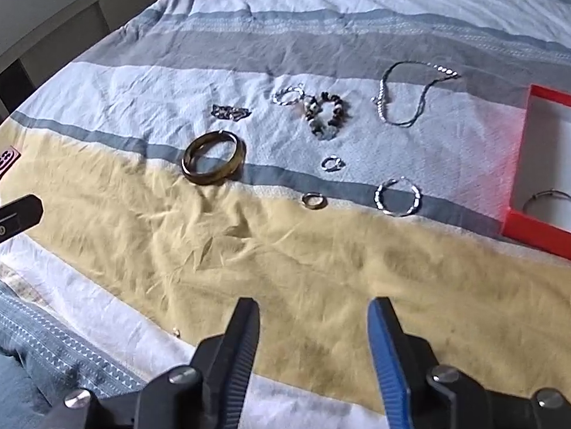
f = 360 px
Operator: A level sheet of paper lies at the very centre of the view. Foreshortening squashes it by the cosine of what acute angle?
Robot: 40°
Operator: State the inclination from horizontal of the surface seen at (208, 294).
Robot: 0°
